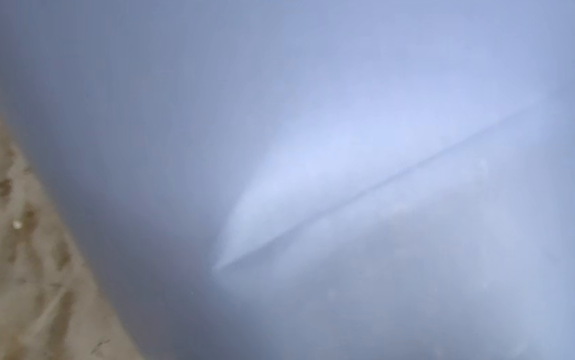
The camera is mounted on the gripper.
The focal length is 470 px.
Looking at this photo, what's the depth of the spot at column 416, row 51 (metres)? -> 0.060
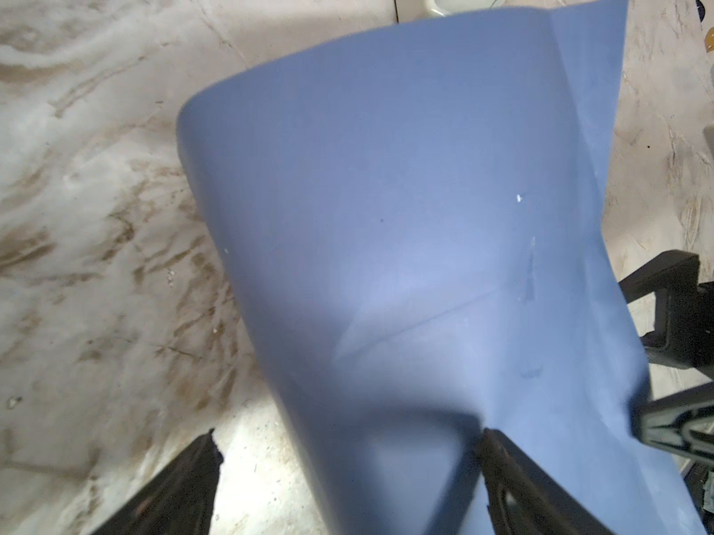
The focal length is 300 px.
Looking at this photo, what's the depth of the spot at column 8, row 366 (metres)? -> 0.102
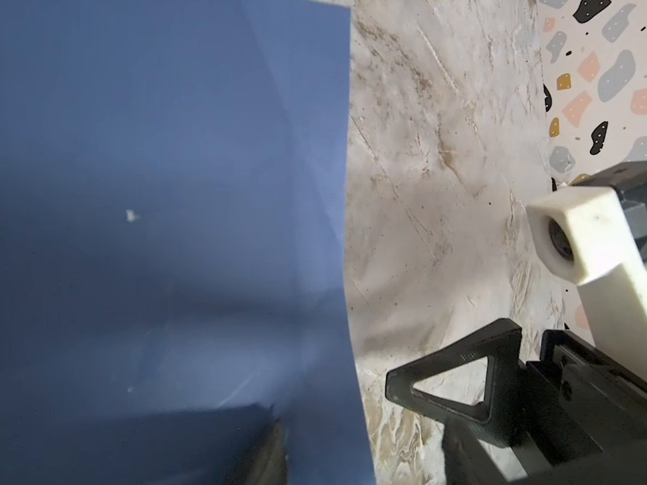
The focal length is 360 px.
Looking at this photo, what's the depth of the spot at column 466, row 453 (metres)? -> 0.075
